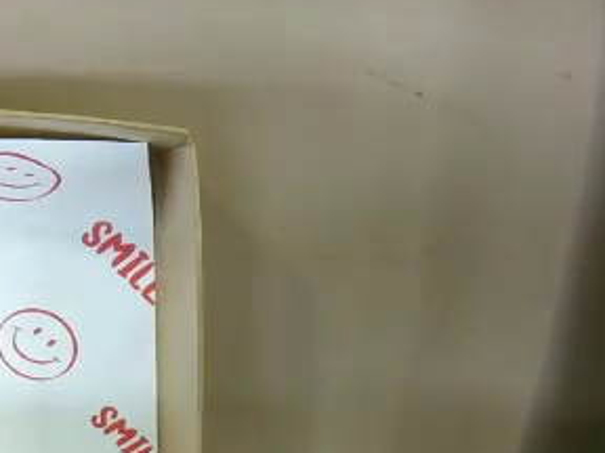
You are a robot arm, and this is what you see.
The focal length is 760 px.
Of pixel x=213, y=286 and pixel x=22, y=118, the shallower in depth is pixel x=22, y=118.
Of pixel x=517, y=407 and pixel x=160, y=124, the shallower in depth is pixel x=160, y=124.
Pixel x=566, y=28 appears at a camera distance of 13.6 cm.
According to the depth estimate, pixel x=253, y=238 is 14.8 cm from the camera.
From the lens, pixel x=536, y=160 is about 14.5 cm away.
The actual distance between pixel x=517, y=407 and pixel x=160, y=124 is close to 9.8 cm.
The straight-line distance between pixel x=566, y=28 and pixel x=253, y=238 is 7.3 cm.
